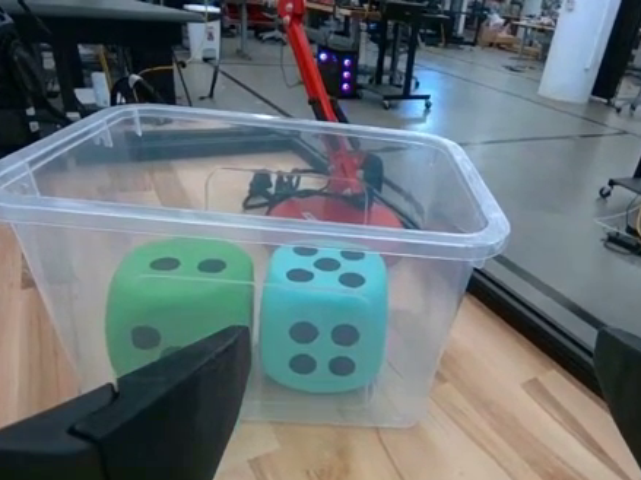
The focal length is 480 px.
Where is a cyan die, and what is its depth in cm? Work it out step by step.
Location: (326, 291)
Edge pixels: (260, 317), (385, 322)
Apparent span = sqrt((385 - 260)**2 + (322 - 317)**2) = 125 px
Physical span ~ 6.6 cm
Distance from the camera = focal length * physical span / apparent span = 480 * 6.6 / 125 = 25.3 cm
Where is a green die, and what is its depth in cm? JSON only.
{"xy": [180, 296], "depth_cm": 23.9}
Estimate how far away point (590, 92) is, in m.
5.606
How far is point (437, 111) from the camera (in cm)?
485.4
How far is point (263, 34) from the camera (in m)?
6.190
